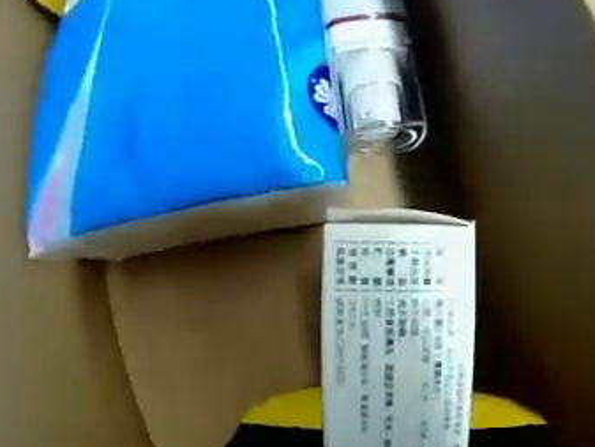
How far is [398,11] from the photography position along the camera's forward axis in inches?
4.10

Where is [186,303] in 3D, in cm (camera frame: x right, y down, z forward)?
(-4.3, 3.0, 13.5)

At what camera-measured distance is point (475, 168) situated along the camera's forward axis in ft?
0.31

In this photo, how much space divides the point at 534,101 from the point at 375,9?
0.223 feet

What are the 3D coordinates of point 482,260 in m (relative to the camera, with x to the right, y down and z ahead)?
(0.057, 0.012, 0.105)

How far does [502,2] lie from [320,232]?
0.305 ft

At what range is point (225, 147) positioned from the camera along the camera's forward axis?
81 millimetres

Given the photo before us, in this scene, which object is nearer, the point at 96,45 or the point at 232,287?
the point at 96,45

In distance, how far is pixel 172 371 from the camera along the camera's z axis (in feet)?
0.44

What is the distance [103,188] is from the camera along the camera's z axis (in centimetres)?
8.5

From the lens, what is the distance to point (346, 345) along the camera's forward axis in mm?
63

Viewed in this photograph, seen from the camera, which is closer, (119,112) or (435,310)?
(435,310)

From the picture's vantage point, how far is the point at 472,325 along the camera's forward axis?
5.9 cm

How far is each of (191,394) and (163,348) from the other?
0.02 m

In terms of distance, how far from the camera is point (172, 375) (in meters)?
0.13

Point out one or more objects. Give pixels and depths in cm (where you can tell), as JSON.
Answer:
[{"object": "small white printed carton", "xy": [394, 410], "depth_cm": 5.9}, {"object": "clear-capped bottle", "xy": [364, 57]}]

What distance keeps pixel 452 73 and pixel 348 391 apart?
0.287 ft
